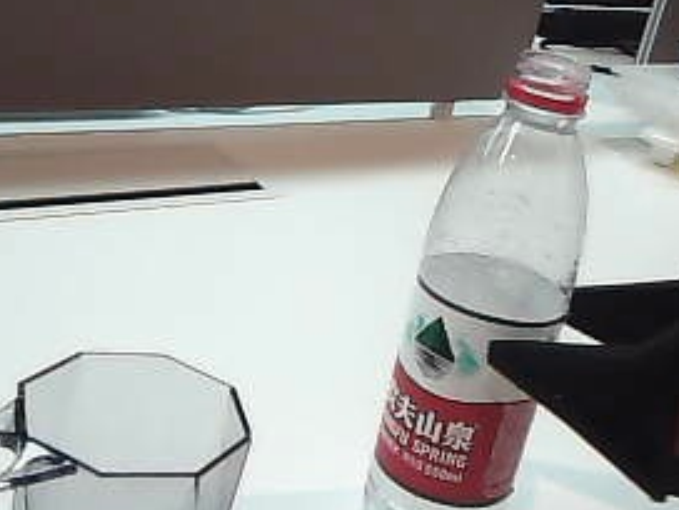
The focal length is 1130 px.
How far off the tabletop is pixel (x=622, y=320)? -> 5.0 inches
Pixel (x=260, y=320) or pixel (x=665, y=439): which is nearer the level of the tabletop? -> pixel (x=260, y=320)
